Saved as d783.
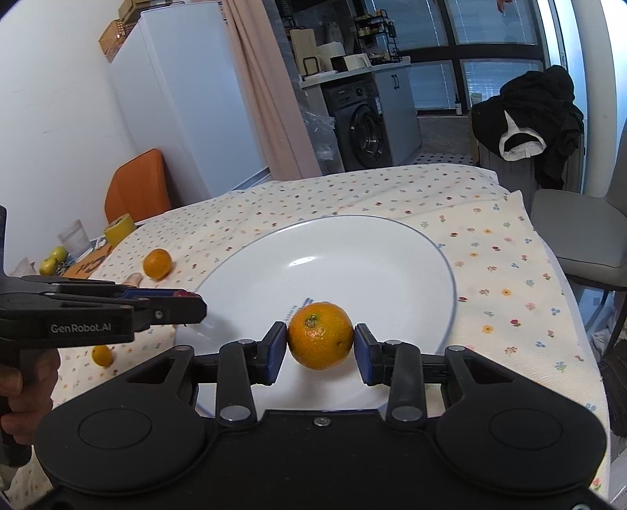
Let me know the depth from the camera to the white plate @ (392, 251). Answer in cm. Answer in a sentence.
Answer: Seen from the camera, the white plate @ (392, 251) lies at a depth of 23.7 cm.
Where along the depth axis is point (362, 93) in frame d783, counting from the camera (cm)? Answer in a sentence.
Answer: The depth of point (362, 93) in frame d783 is 167.8 cm.
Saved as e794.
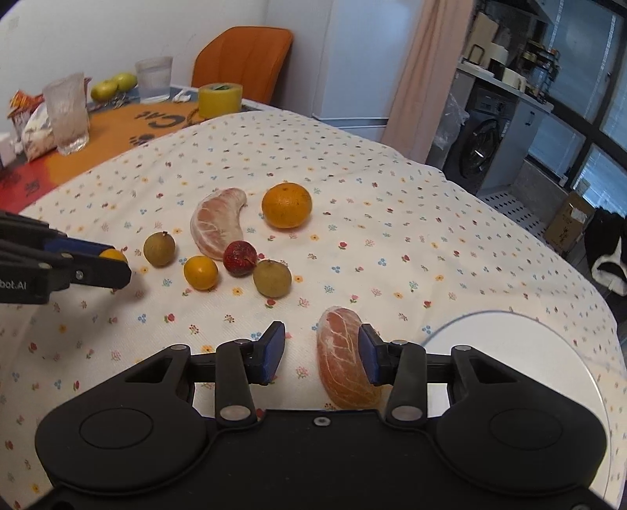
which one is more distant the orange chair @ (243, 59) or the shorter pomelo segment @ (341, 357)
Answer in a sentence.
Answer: From the camera's viewpoint, the farther of the orange chair @ (243, 59) and the shorter pomelo segment @ (341, 357) is the orange chair.
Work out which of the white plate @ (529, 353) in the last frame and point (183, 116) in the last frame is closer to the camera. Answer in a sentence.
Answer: Of the white plate @ (529, 353) in the last frame and point (183, 116) in the last frame, the lower depth value goes to the white plate @ (529, 353) in the last frame.
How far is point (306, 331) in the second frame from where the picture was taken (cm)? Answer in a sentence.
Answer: From where the picture was taken, point (306, 331) in the second frame is about 19.5 cm away.
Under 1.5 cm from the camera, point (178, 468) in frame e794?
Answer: no
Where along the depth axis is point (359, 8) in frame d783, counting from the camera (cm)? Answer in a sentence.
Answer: Point (359, 8) in frame d783 is at a depth of 200.0 cm.
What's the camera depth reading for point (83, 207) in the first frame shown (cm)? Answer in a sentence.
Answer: The z-distance from the camera to point (83, 207) in the first frame shown is 104.9 cm.
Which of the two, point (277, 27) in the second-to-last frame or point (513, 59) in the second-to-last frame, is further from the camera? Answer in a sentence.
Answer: Ranking point (277, 27) in the second-to-last frame and point (513, 59) in the second-to-last frame by depth, the farther comes out as point (513, 59) in the second-to-last frame.
